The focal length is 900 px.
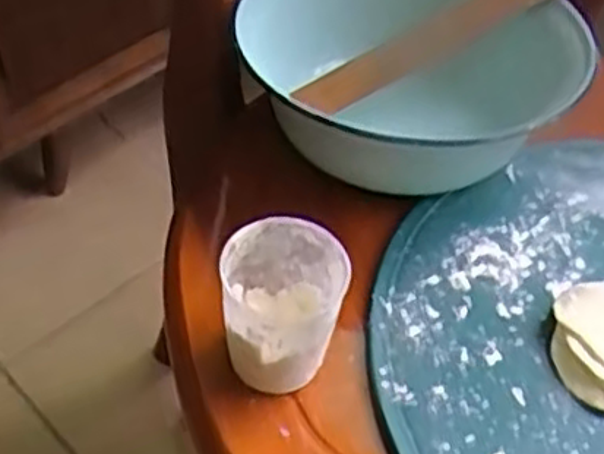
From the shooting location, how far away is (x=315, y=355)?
45.1 cm

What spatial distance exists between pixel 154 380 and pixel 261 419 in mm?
511

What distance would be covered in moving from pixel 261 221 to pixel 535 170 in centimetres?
22.3

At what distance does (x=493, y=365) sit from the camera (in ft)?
1.62

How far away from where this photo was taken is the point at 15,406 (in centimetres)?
91.8

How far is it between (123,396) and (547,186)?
0.54m

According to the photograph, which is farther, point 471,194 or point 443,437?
point 471,194

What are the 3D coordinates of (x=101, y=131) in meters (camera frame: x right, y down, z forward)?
(-0.245, -0.117, 1.087)

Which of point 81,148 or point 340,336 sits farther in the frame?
point 81,148

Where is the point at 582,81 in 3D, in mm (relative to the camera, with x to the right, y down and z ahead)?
(161, -84, 536)

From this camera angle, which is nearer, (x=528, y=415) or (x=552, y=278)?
(x=528, y=415)

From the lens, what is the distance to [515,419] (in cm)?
47.4

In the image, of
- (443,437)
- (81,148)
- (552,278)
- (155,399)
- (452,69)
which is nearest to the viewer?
(443,437)

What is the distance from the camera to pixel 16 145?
944 mm

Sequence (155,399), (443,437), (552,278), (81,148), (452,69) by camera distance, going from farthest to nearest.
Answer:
(81,148) > (155,399) > (452,69) > (552,278) > (443,437)

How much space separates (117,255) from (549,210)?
56.5 centimetres

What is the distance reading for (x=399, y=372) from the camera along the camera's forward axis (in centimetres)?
48.8

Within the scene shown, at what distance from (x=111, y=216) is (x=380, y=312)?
59.5 centimetres

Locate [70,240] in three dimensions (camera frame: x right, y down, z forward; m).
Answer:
(-0.267, 0.016, 1.027)

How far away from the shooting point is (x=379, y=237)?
553 mm

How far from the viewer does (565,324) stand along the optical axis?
504 mm

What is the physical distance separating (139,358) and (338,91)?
48.1 centimetres

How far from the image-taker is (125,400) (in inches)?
37.04
